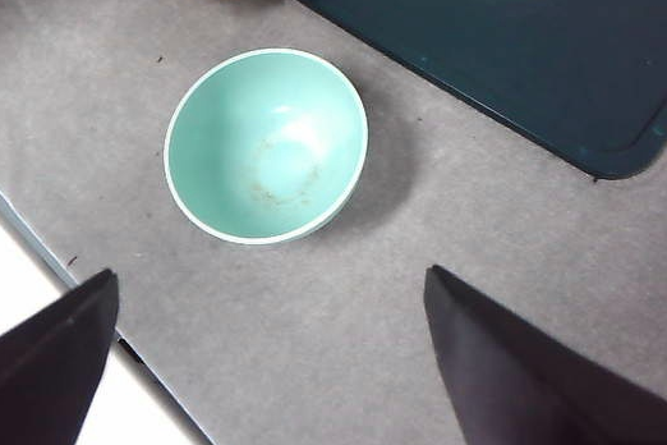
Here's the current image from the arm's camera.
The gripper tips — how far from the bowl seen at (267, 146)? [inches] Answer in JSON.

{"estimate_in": 10.3}

